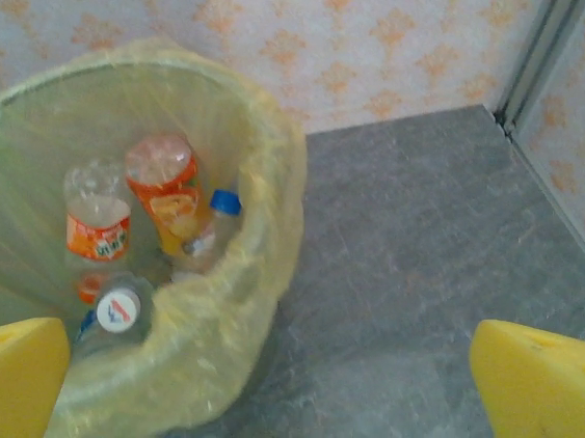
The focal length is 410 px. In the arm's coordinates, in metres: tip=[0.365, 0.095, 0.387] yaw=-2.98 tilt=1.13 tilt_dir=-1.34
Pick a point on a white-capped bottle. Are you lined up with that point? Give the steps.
White-capped bottle: pixel (118, 308)
Where the gripper would land, going straight down: below the image
Error right in the image ≈ -0.154 m
Error up in the image ≈ 0.095 m
Image right, in the arm's axes = (cos(yaw), sin(yaw)) = (cos(-2.98), sin(-2.98)) = (-0.987, -0.161)
Image up, in the arm's axes = (-sin(yaw), cos(yaw)) = (0.161, -0.987)
Move = error right × image right + error up × image up = -0.154 × (-0.987, -0.161) + 0.095 × (0.161, -0.987) = (0.167, -0.069) m
Target = tip + move = (0.365, 0.095) + (0.167, -0.069) = (0.532, 0.026) m
Length of the move = √(0.167² + (-0.069)²) = 0.181 m
Lined up (within 0.02 m)? 0.181 ≥ 0.02, so no
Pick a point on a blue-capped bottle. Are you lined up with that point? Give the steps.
Blue-capped bottle: pixel (217, 220)
Where the gripper would land, going straight down: below the image
Error right in the image ≈ -0.083 m
Error up in the image ≈ 0.186 m
Image right, in the arm's axes = (cos(yaw), sin(yaw)) = (cos(-2.98), sin(-2.98)) = (-0.987, -0.161)
Image up, in the arm's axes = (-sin(yaw), cos(yaw)) = (0.161, -0.987)
Move = error right × image right + error up × image up = -0.083 × (-0.987, -0.161) + 0.186 × (0.161, -0.987) = (0.112, -0.170) m
Target = tip + move = (0.365, 0.095) + (0.112, -0.170) = (0.477, -0.075) m
Length of the move = √(0.112² + (-0.170)²) = 0.204 m
Lined up (within 0.02 m)? 0.204 ≥ 0.02, so no
